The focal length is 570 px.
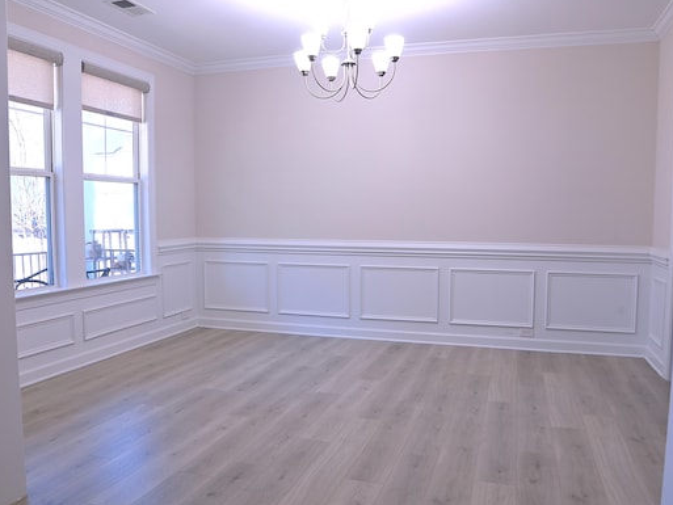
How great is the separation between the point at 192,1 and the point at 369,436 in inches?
128

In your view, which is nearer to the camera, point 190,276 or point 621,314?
point 621,314

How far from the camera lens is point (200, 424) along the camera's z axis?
3.35 m

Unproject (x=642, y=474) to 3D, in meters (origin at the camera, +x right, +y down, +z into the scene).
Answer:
(1.46, 1.06, 2.72)

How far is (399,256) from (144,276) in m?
2.40

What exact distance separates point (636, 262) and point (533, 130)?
4.75 feet

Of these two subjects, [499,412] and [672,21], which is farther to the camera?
[672,21]

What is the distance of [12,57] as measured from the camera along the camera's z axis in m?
3.94

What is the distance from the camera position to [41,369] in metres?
4.17

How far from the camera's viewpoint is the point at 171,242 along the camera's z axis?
567cm

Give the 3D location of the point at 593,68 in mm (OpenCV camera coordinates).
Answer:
(2202, -1572, 4952)

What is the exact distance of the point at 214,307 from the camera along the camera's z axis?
242 inches

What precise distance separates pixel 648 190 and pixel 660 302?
0.99m

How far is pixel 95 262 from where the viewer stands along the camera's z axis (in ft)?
15.9

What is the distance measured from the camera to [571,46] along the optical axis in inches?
196

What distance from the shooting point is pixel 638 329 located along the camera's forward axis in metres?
4.96

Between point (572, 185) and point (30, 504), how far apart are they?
4605 millimetres

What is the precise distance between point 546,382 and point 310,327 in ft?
7.98

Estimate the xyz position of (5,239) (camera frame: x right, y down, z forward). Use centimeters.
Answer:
(-138, -5, 237)

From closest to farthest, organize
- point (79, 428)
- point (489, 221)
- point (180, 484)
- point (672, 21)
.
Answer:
point (180, 484), point (79, 428), point (672, 21), point (489, 221)

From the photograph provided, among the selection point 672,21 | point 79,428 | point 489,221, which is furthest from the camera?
point 489,221

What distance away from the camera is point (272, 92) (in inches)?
228

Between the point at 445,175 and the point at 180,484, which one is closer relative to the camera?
the point at 180,484
